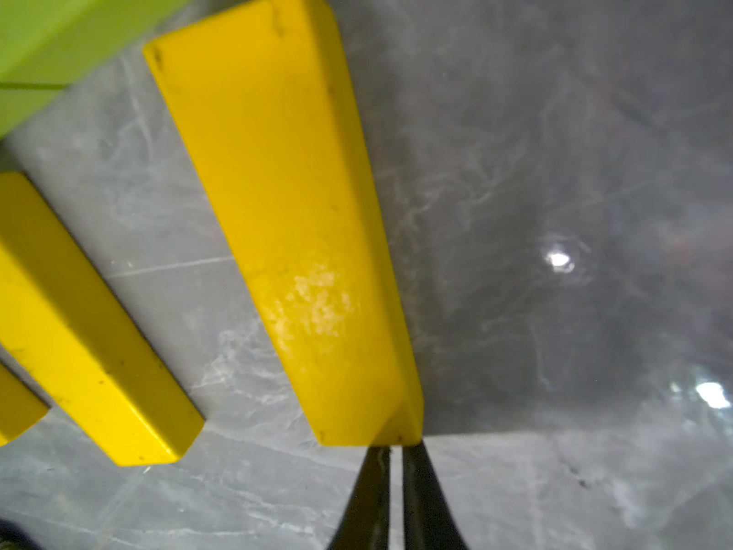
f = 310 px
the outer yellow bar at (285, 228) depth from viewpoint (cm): 6.1
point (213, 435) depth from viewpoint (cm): 12.5
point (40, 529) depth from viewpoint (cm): 20.7
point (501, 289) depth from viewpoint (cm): 7.2
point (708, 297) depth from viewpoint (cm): 6.2
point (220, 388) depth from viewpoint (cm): 11.1
